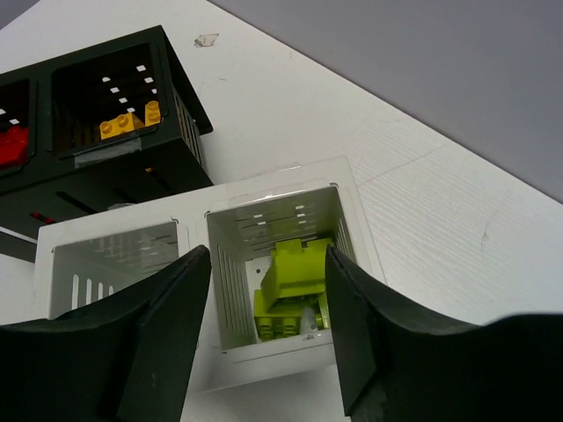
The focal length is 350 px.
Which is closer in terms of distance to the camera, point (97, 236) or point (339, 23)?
point (97, 236)

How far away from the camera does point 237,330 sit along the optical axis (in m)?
0.202

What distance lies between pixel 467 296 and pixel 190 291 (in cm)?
25.0

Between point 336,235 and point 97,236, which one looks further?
point 336,235

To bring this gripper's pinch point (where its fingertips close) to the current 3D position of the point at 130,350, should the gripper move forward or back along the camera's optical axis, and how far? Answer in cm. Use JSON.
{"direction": "back", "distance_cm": 7.6}

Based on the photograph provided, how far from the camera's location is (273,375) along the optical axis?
0.158 metres

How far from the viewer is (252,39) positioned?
16.43 inches

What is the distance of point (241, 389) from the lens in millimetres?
277

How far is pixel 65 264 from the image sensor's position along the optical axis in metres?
0.201

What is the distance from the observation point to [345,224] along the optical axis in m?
0.186

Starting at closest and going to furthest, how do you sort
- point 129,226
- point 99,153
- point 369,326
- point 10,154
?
point 369,326 → point 129,226 → point 99,153 → point 10,154

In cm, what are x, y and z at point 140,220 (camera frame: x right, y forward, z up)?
(-8.1, 19.6, -0.2)

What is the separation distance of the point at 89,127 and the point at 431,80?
29.6cm

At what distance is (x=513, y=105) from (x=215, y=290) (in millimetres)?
266

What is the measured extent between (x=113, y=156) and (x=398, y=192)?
9.49 inches

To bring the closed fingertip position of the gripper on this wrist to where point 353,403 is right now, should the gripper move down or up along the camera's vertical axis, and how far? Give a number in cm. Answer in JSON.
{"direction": "down", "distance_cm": 3.6}

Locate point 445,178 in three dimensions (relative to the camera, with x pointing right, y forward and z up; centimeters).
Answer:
(15.4, 32.3, 3.5)

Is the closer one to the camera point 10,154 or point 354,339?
point 354,339

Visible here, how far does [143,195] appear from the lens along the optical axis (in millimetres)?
261

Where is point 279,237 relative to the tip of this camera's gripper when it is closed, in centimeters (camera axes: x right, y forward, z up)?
(0.4, 9.9, 0.1)

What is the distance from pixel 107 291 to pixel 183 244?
0.093 m

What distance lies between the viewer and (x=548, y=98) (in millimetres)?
244

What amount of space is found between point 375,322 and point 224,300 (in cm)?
12.7

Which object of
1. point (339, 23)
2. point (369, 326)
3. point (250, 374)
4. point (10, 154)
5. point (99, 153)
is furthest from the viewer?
point (339, 23)

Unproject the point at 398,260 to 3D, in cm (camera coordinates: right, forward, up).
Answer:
(10.1, 30.0, -3.9)

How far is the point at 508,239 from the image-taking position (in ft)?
0.970

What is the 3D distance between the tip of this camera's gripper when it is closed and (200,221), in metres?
0.059
